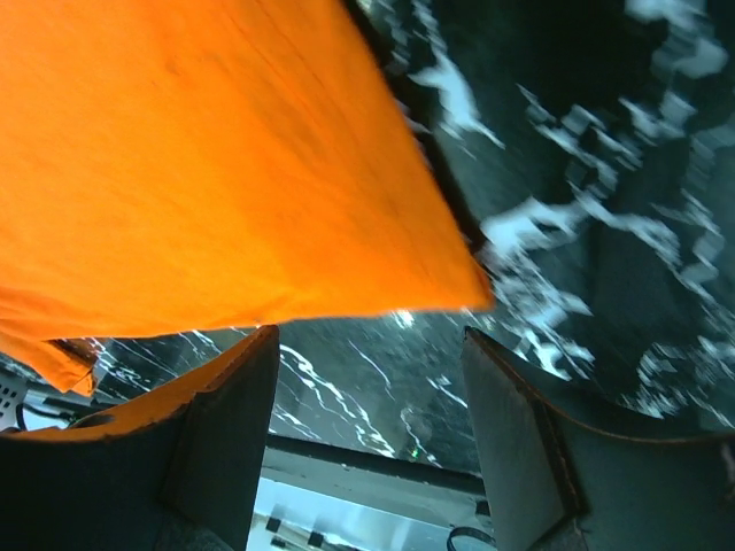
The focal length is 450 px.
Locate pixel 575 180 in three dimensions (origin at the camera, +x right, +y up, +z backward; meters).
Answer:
(0.045, 0.022, -0.100)

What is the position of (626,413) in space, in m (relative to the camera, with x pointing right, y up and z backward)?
(0.045, -0.023, -0.078)

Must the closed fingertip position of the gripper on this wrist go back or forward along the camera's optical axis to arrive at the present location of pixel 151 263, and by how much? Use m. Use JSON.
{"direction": "forward", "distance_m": 0.044}

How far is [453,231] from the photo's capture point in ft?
0.393

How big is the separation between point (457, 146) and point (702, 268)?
6.6cm

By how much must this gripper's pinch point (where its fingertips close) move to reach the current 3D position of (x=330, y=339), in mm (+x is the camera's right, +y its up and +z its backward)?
(-17, -7, -50)

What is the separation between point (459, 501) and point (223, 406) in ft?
0.960

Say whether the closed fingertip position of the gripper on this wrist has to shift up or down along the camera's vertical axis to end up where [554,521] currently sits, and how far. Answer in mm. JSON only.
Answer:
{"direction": "down", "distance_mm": 21}

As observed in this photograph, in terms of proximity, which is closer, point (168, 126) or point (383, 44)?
point (383, 44)

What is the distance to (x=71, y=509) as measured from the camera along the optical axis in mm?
53

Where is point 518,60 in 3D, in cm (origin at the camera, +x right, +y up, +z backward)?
(2.8, 4.1, -8.4)

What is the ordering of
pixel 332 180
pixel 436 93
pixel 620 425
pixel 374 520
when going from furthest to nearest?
pixel 374 520 → pixel 332 180 → pixel 436 93 → pixel 620 425

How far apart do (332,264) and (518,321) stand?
64 mm

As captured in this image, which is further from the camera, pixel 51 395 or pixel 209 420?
pixel 51 395

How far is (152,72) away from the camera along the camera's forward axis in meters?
0.111

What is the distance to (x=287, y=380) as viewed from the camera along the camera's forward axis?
10.11 inches

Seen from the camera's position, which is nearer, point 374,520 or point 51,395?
point 374,520

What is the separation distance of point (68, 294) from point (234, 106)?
20.8cm

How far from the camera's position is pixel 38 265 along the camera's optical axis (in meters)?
0.236

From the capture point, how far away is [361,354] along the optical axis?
0.658ft

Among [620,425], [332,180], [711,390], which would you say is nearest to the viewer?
[620,425]

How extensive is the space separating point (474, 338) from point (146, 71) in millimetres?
113

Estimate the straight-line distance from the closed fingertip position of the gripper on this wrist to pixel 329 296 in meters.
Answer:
0.026

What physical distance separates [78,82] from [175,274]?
3.50 inches

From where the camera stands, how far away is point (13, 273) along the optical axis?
0.257 meters

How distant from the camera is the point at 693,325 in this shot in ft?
0.400

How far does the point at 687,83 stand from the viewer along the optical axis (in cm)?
7.8
